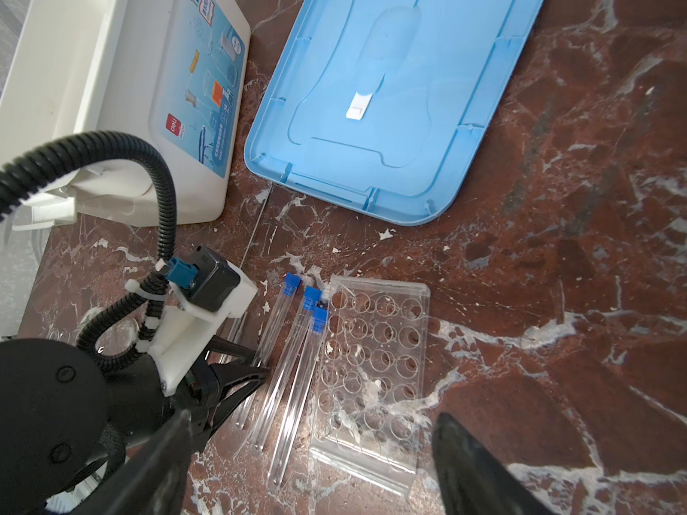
What's the z-distance of pixel (499, 230) from the camera in mm? No need to be exact. Leave out the unit. 241
So how far away from us is pixel (334, 498) in this picture in mm? No need to be exact. Leave out the unit. 242
What distance is pixel (631, 103) from the camera at in mm? No need to be exact. Leave out the unit. 229
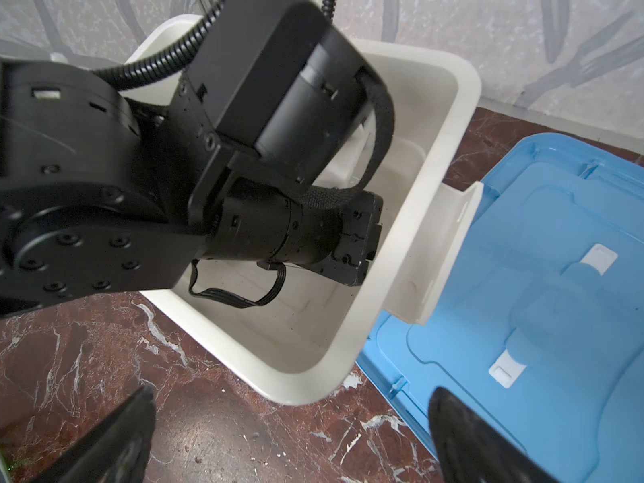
What's the z-distance of pixel (448, 222) from the camera in mm? No need to be exact. Leave out the unit. 185
So how far away from us is pixel (248, 366) in this picture in mm? No need to be exact. Leave out the unit. 139
What distance is pixel (438, 267) from the camera at in mm? No need to be exact. Leave out the unit. 171
